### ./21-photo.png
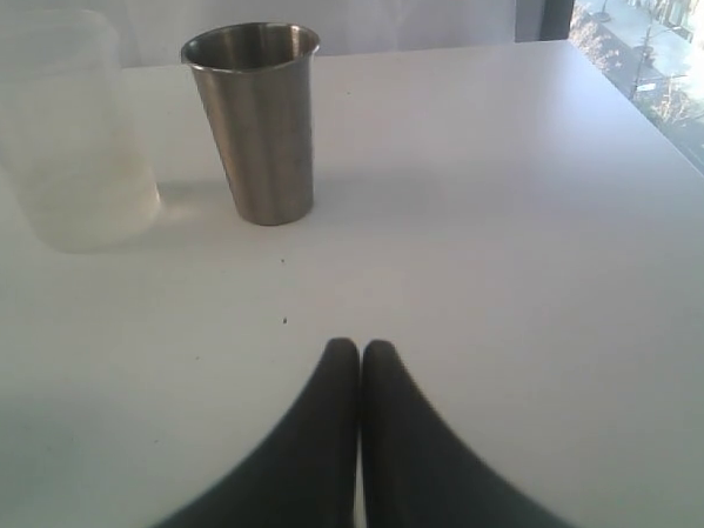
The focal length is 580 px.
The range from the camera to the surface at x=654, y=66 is one hundred eighty-two centimetres.
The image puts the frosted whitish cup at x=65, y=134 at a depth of thirty-seven centimetres.
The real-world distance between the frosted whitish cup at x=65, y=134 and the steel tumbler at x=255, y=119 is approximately twelve centimetres.
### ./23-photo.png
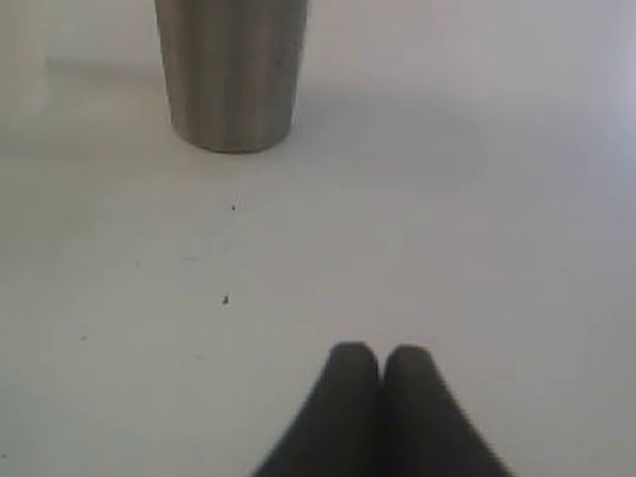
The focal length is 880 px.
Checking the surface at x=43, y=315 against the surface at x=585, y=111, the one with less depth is the surface at x=43, y=315.
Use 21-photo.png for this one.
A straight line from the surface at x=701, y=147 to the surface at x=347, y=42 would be one hundred forty-two centimetres long.
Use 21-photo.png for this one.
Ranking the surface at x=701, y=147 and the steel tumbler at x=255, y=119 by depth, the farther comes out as the surface at x=701, y=147.
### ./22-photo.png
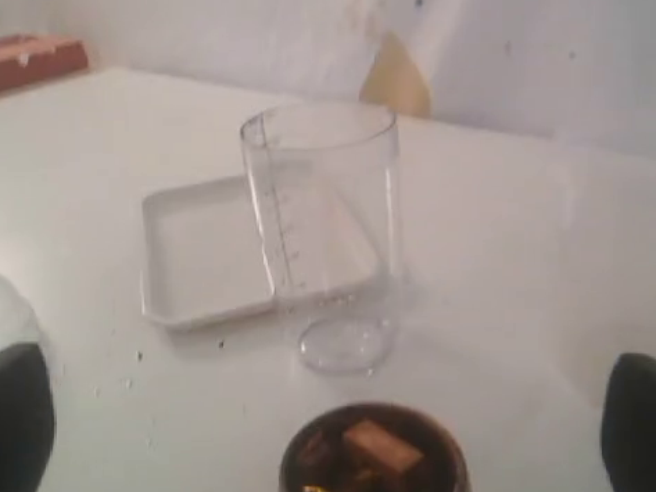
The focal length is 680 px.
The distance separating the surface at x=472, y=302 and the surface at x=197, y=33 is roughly seventy-two centimetres.
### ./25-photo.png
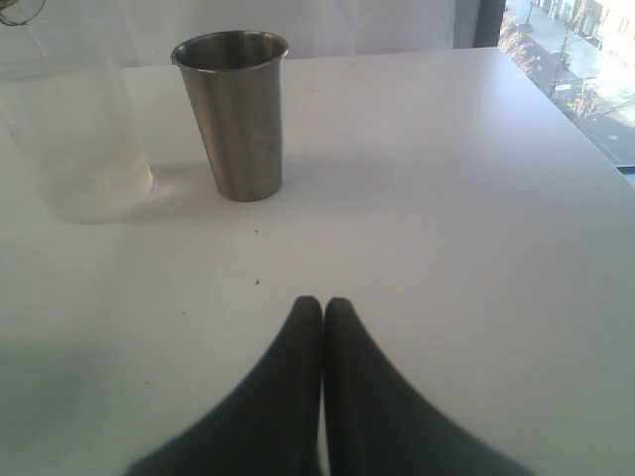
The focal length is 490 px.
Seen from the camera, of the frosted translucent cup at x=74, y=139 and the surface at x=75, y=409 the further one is the frosted translucent cup at x=74, y=139.
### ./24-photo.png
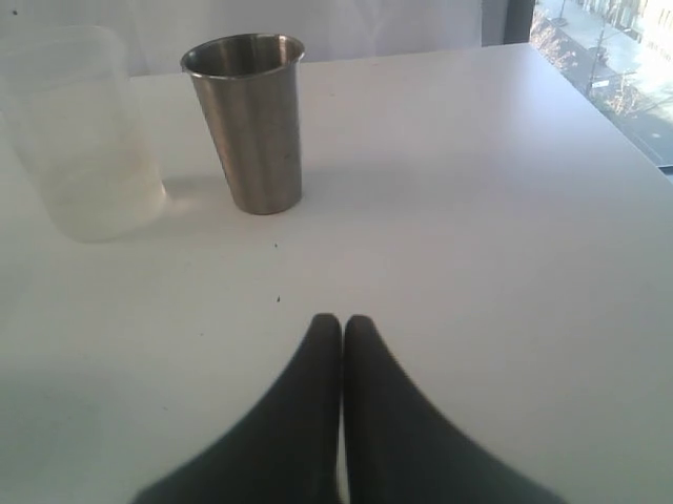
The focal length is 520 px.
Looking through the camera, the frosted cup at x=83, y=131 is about thirty-seven centimetres away.
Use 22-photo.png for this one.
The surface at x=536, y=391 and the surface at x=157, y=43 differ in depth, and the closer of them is the surface at x=536, y=391.
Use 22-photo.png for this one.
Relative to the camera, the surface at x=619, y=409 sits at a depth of twelve centimetres.
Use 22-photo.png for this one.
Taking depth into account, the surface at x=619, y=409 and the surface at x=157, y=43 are one hundred ten centimetres apart.
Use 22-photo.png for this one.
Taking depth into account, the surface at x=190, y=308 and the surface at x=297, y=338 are twelve centimetres apart.
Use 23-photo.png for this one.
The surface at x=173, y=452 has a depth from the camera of twenty-nine centimetres.
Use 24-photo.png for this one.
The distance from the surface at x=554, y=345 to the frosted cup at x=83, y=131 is thirty-four centimetres.
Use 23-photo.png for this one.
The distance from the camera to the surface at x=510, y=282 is thirty-seven centimetres.
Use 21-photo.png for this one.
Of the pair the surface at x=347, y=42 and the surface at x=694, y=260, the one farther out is the surface at x=347, y=42.
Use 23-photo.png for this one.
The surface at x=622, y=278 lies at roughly thirty-eight centimetres from the camera.
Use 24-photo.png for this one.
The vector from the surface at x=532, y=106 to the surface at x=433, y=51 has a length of twenty-two centimetres.
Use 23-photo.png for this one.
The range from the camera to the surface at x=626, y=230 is forty centimetres.
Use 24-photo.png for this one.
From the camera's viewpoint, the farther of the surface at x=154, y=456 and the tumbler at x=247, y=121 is the tumbler at x=247, y=121.
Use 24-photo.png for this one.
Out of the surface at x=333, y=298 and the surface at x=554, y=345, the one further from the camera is the surface at x=333, y=298.
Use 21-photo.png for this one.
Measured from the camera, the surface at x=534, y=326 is thirty-three centimetres away.
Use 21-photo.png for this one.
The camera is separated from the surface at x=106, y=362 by thirty-three centimetres.
